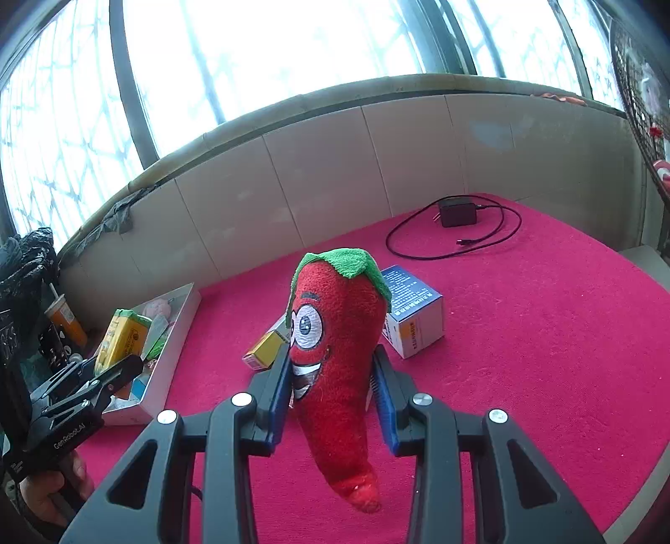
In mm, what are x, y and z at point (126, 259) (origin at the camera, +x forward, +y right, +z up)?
(477, -493, 59)

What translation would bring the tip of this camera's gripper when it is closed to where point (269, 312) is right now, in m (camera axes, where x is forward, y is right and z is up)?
(0.251, -0.093, -0.006)

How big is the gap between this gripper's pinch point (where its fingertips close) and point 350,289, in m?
0.046

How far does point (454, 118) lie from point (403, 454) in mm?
622

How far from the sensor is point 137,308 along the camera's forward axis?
477 millimetres

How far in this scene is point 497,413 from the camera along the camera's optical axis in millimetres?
61

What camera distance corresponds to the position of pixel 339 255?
0.109 metres

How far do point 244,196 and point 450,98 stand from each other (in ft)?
1.646

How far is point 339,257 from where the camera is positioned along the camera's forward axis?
108mm

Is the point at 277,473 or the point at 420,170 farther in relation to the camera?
the point at 420,170

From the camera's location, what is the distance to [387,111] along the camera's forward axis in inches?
16.78

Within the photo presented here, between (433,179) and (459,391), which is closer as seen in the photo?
(459,391)

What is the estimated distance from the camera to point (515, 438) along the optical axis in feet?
0.161

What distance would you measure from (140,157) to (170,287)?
370mm

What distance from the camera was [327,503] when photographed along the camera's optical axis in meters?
0.141

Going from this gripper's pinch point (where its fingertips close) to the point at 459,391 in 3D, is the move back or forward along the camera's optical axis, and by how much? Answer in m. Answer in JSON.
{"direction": "forward", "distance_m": 0.057}

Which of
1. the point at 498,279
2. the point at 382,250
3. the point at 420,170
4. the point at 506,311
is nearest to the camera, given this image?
the point at 506,311

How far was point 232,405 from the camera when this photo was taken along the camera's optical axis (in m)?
0.070

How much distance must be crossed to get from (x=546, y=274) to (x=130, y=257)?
792 mm

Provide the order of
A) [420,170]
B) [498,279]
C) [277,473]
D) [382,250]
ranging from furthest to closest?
[420,170], [382,250], [498,279], [277,473]

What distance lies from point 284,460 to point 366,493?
0.136 meters

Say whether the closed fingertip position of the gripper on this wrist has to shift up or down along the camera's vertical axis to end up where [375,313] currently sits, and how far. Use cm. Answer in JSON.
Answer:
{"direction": "up", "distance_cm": 2.5}

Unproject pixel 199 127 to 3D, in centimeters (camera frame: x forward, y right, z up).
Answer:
(54.9, -36.3, 43.5)

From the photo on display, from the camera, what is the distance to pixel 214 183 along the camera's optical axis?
1.463ft

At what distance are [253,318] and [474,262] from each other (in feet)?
1.097

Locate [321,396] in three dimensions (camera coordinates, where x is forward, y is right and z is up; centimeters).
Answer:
(9.1, -0.3, -4.2)

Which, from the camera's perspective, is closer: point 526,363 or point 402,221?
point 526,363
